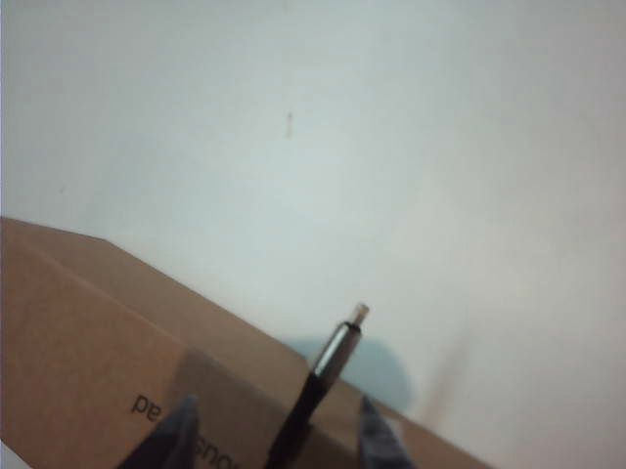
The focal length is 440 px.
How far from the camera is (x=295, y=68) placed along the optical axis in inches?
9.12

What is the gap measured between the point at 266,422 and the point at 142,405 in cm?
4.4

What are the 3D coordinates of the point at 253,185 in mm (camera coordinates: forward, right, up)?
(225, -34, 26)

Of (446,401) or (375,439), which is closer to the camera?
(375,439)

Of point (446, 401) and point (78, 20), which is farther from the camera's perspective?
point (78, 20)

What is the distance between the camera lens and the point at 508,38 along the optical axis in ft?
0.674

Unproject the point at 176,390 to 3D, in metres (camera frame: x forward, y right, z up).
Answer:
(0.143, -0.046, -0.050)

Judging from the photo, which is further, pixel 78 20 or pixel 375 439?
pixel 78 20

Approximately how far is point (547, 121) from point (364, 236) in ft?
0.306

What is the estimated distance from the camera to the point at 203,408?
0.139 meters

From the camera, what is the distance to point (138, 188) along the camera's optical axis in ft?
0.796

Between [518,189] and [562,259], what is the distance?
34mm

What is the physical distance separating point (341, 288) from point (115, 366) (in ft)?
0.316

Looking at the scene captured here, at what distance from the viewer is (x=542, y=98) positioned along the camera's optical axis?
196mm

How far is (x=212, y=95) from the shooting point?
242 millimetres

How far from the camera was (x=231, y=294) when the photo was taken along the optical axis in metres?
0.216

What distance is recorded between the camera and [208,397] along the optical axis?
14.0 cm
